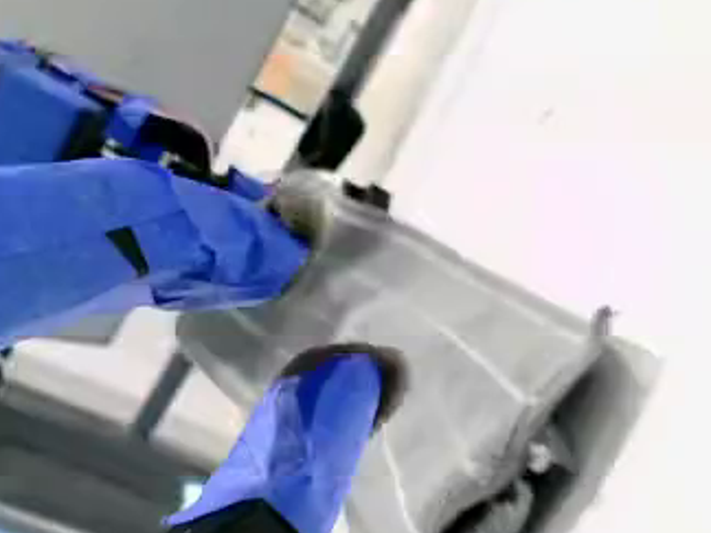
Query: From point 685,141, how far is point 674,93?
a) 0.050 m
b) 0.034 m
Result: b)
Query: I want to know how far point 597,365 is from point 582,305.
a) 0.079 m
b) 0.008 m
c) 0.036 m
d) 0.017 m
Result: c)
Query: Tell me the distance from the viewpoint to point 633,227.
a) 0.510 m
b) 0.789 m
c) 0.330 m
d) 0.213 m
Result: c)
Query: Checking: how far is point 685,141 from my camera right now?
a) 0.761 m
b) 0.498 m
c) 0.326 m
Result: c)
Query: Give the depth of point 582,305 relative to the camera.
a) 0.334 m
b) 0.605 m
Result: a)
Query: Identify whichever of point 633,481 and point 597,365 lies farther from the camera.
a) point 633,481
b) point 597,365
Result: b)
